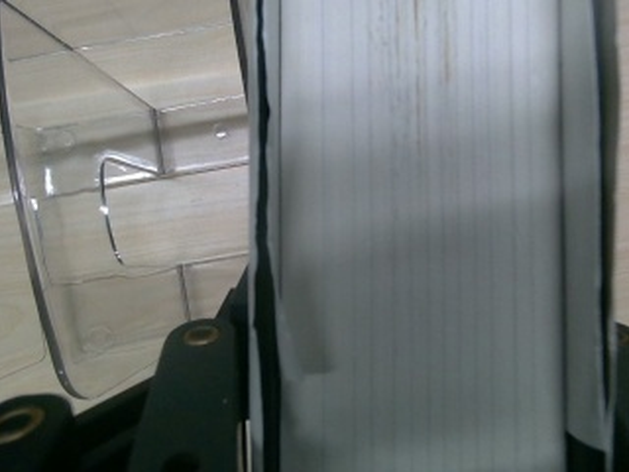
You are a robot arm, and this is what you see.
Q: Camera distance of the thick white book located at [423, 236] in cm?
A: Roughly 6.2 cm.
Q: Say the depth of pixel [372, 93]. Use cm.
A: Roughly 6.2 cm.
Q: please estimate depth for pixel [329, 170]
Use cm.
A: Roughly 6.3 cm.
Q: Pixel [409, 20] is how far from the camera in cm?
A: Roughly 6.1 cm.
